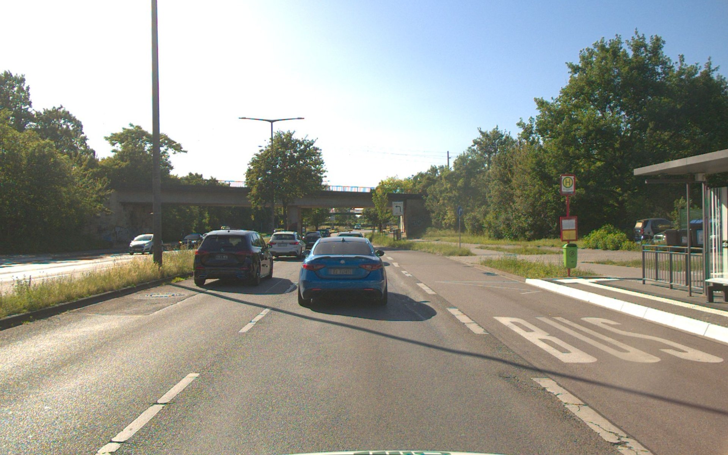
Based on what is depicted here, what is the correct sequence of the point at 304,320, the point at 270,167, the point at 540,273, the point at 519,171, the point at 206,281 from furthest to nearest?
the point at 270,167
the point at 519,171
the point at 540,273
the point at 206,281
the point at 304,320

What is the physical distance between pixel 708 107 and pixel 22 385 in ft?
136

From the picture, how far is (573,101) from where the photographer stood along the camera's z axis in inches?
1700

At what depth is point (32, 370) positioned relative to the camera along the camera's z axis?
694 centimetres

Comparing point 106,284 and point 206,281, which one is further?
point 206,281

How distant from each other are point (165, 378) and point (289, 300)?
7.66m

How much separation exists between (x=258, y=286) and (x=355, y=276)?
6401mm

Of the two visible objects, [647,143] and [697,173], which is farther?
[647,143]

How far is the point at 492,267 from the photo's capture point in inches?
987

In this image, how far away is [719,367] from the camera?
283 inches

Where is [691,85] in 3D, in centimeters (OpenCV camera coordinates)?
(2237, -914, 4256)

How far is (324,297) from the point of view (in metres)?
11.8

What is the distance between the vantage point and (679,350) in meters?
8.29

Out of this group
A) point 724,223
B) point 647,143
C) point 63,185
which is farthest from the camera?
point 63,185

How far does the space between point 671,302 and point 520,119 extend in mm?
31701

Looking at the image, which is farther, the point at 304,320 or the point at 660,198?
the point at 660,198

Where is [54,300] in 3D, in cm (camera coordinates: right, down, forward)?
(-611, 141, 1187)

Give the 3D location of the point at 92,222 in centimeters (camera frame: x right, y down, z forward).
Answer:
(-2718, -13, 6005)

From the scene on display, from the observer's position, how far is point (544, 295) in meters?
15.7

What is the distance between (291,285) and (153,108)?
260 inches

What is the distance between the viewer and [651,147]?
36.9m

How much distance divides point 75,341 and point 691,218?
11.9 metres

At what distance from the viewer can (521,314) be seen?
469 inches
